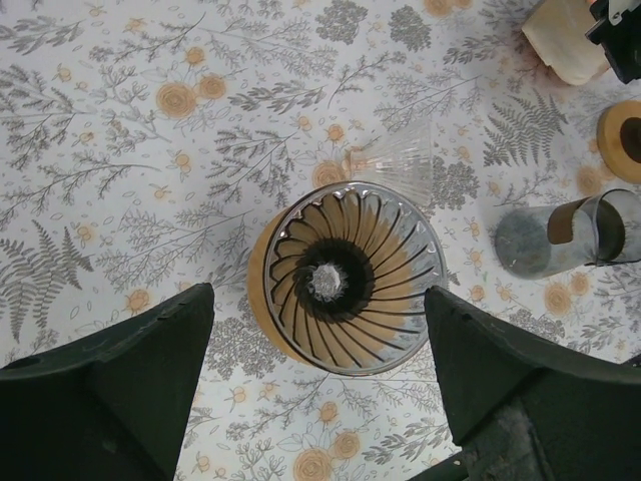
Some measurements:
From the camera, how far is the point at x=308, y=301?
27.1 cm.
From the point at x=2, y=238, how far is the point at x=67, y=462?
38.1 cm.
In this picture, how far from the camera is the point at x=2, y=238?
35.4 cm.
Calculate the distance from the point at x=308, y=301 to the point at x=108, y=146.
27.1 cm.
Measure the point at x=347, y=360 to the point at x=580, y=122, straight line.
52.5 cm.
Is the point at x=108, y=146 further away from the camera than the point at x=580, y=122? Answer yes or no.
No.
